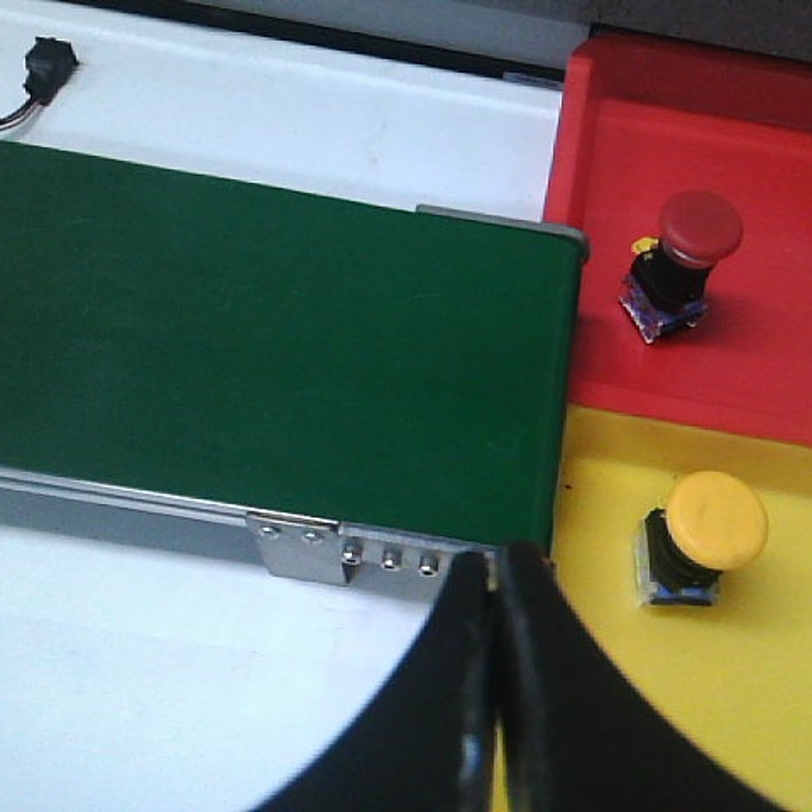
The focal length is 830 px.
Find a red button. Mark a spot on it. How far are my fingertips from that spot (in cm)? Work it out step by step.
Where the fingertips would meet: pixel (509, 615), depth ≈ 11.7 cm
Red button: pixel (699, 220), depth ≈ 37.2 cm
Ahead = object depth − fingertip depth = 37.2 − 11.7 = 25.5 cm
Right of the fingertips ≈ 9.1 cm
Down from the fingertips ≈ -10.6 cm
Distance = √(ahead² + right² + down²) = √(25.5² + 9.1² + (-10.6)²) = 29.1 cm
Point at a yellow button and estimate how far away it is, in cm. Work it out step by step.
Pixel: (718, 520)
Edge pixels: (667, 521), (767, 521)
Apparent size = 767 − 667 = 100 px
True size ≈ 3.7 cm
Distance from the camera = focal length × true size / apparent size = 830 × 3.7 / 100 = 30.7 cm
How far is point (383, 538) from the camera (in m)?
0.301
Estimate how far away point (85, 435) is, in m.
0.310
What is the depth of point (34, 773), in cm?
31.6
